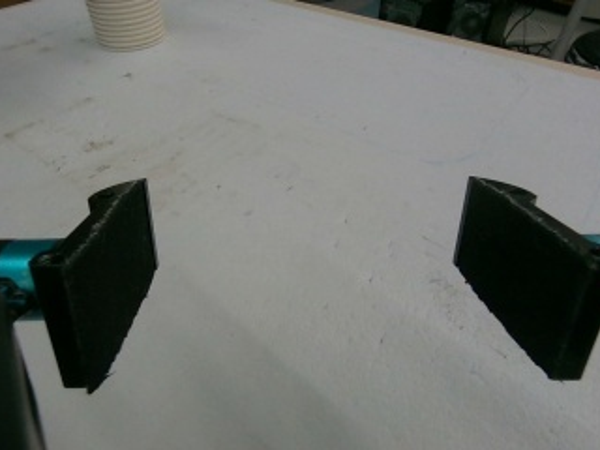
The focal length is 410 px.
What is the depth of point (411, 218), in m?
0.232
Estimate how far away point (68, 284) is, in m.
0.069
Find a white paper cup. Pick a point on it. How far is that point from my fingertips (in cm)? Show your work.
Where the fingertips would meet: at (305, 248), depth ≈ 11.2 cm
White paper cup: at (126, 19), depth ≈ 39.9 cm
Forward = object depth - fingertip depth = 39.9 - 11.2 = 28.7 cm
Right of the fingertips ≈ -15.3 cm
Down from the fingertips ≈ -20.8 cm
Straight-line distance = √(forward² + right² + down²) = √(28.7² + (-15.3)² + (-20.8)²) = 38.6 cm
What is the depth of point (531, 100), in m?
0.322
